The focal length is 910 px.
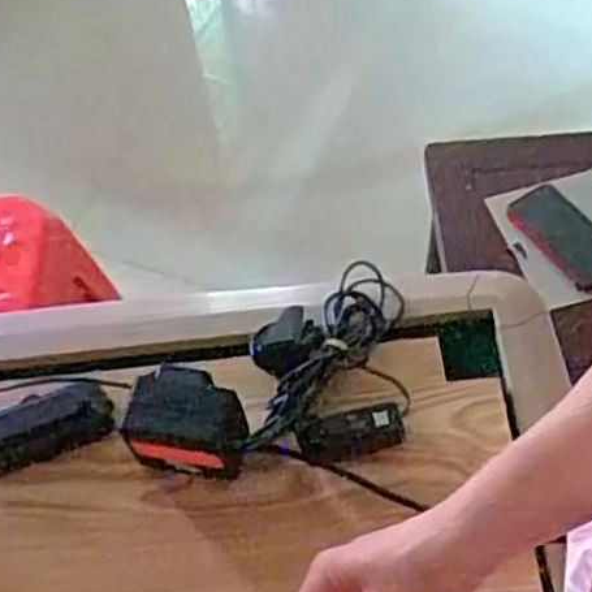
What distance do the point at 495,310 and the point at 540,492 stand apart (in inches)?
12.14

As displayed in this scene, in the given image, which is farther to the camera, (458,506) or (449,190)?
(449,190)

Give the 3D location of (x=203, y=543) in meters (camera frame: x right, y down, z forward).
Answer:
(-0.067, 0.181, 0.653)

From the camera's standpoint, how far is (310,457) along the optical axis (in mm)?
660

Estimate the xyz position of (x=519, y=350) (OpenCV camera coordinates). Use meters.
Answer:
(0.181, 0.045, 0.725)

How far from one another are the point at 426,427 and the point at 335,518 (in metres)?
0.098

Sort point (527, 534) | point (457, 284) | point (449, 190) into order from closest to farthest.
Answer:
point (527, 534) → point (457, 284) → point (449, 190)

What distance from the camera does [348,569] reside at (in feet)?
1.497

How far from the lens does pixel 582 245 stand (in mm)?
1175

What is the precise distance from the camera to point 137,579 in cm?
64.2

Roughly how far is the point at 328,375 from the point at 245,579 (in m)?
0.162

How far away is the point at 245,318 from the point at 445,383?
0.176m

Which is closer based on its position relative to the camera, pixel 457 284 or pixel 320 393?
pixel 320 393

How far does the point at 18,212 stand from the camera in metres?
1.096

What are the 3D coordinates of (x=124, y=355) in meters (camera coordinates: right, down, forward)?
(-0.140, 0.051, 0.750)

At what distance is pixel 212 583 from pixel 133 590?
0.057 m

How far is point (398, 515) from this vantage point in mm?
645

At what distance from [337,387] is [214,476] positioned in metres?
0.114

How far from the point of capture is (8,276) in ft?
3.531

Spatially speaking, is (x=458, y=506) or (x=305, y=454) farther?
(x=305, y=454)

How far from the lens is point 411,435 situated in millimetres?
673

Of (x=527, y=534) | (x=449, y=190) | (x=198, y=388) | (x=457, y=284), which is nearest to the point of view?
(x=527, y=534)

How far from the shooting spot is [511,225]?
3.918 ft
